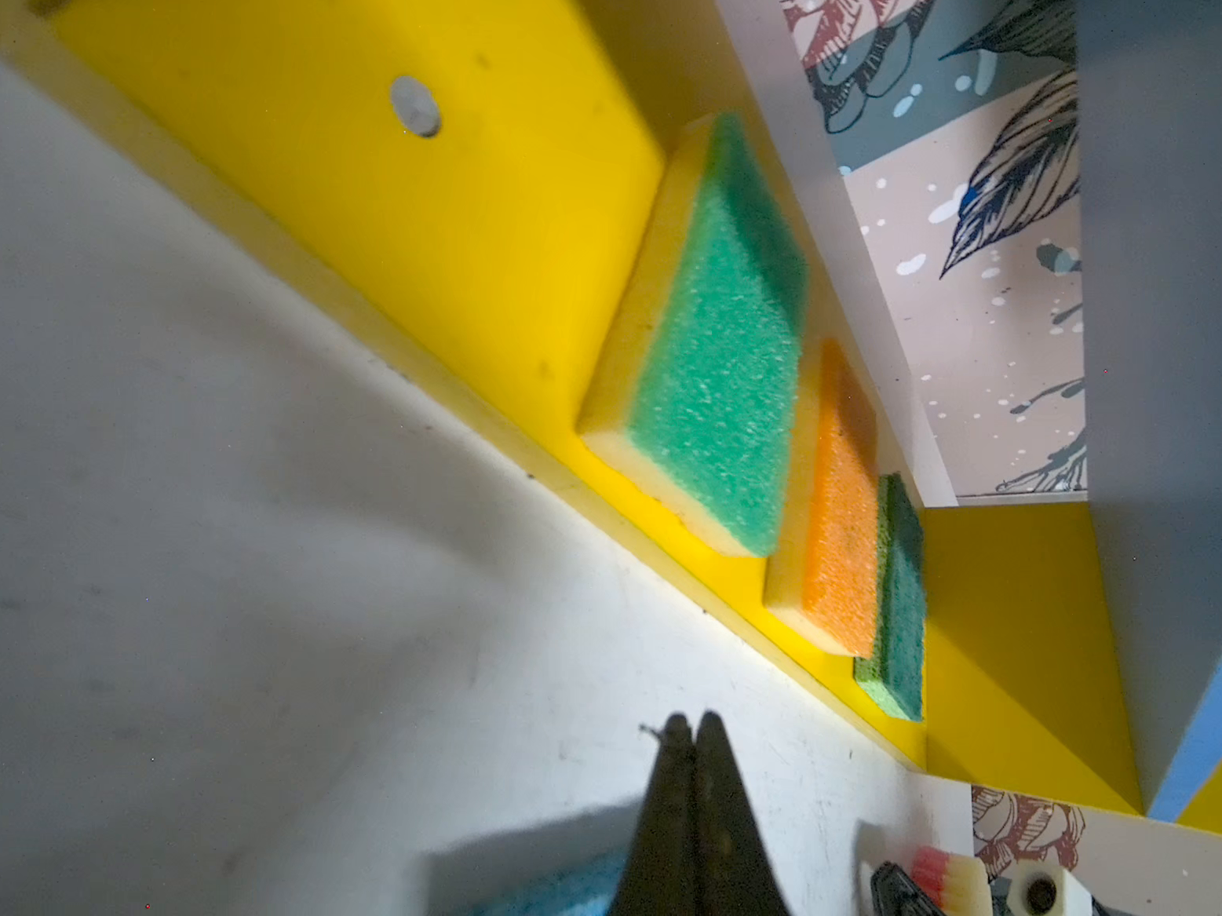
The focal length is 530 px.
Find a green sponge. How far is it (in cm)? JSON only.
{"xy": [685, 417], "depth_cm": 12.8}
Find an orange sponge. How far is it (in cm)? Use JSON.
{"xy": [821, 574], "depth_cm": 19.0}
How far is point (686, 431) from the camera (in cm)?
12.7
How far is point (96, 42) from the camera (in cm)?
6.4
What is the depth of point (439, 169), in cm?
10.1
